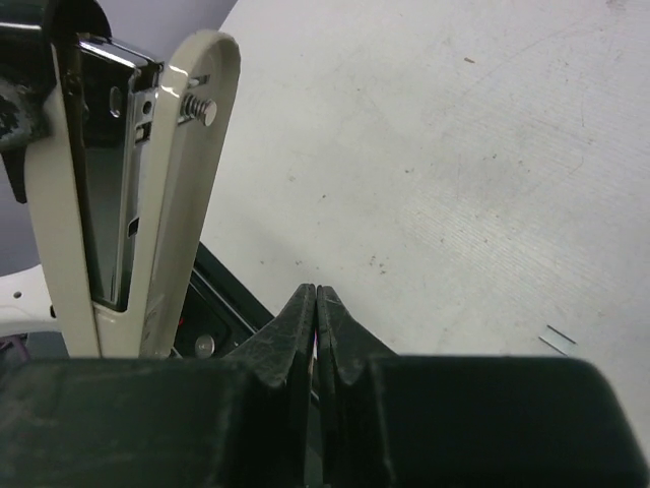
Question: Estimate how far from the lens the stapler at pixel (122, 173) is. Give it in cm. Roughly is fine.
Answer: 12

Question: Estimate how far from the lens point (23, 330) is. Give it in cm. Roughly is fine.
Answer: 39

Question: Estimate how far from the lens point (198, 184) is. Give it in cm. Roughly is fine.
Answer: 13

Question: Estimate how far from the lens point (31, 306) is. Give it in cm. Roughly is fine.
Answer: 38

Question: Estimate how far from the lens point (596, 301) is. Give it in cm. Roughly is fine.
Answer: 32

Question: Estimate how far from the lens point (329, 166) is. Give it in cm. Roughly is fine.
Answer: 46

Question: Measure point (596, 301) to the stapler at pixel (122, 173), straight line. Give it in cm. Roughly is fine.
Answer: 35

